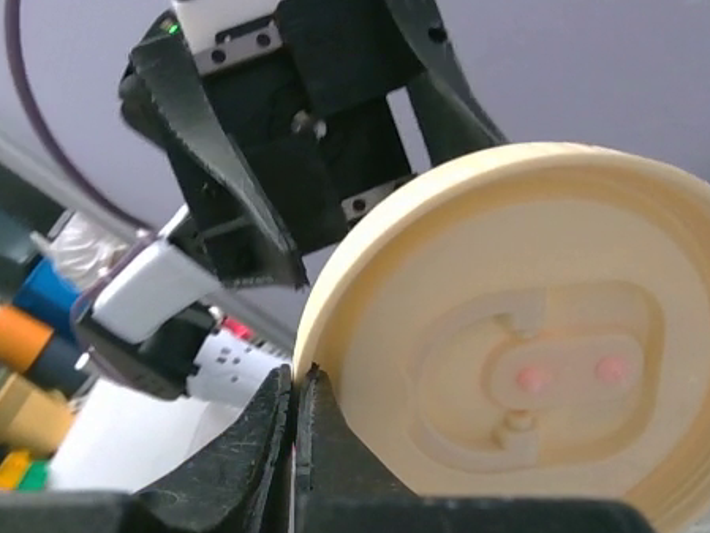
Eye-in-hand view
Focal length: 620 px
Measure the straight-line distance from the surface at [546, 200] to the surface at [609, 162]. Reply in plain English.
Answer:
Measured in 3D, the distance from the surface at [546, 200] to the surface at [609, 162] is 1.5 cm.
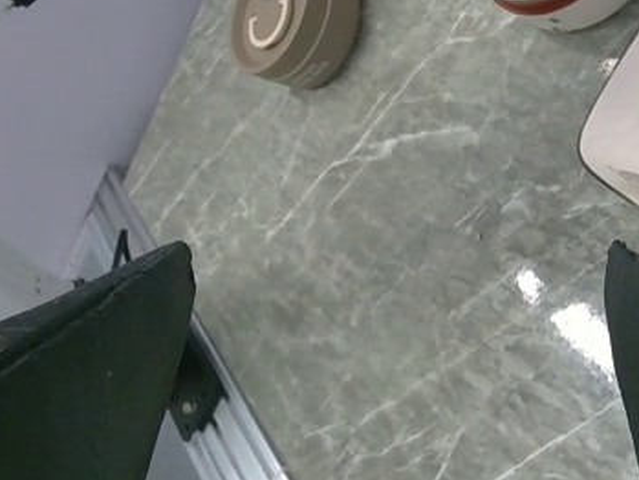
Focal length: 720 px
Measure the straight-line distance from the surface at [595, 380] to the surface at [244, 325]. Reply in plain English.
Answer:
Measured in 3D, the distance from the surface at [595, 380] to the surface at [244, 325] is 36.0 cm.
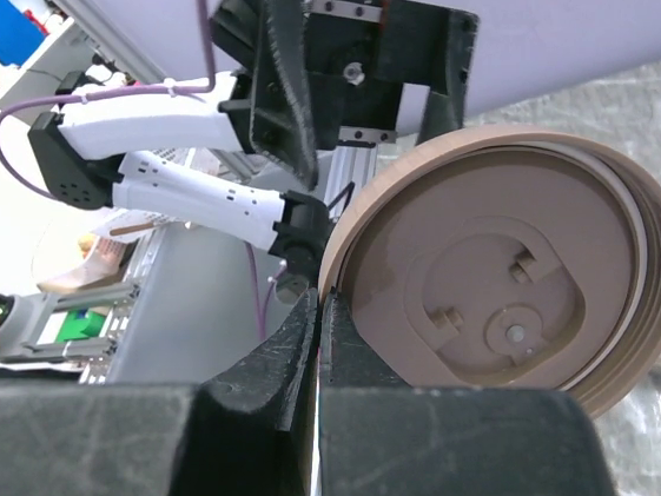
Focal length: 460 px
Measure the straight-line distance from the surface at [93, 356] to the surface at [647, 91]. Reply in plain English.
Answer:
Measured in 3D, the distance from the surface at [93, 356] to the surface at [647, 91] is 100.3 cm.
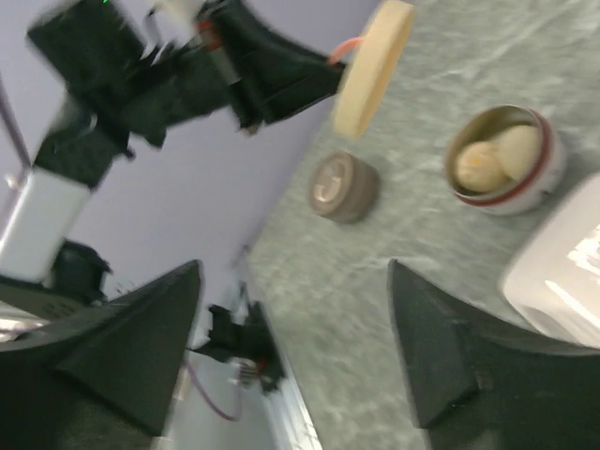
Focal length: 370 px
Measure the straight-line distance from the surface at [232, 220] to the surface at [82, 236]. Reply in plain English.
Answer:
Measured in 3D, the distance from the surface at [232, 220] to the surface at [82, 236] is 33.3 cm.
